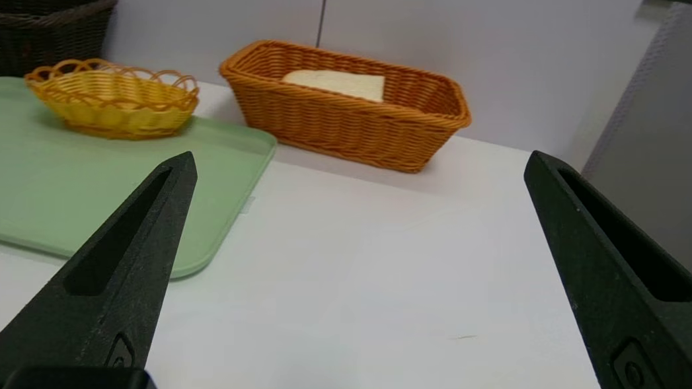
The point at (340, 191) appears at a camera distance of 456 millimetres.
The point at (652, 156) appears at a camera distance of 804 millimetres.
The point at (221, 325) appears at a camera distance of 282 millimetres.
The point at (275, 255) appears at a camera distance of 351 millimetres.
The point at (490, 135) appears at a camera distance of 665 millimetres.
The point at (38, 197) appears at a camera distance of 351 millimetres.
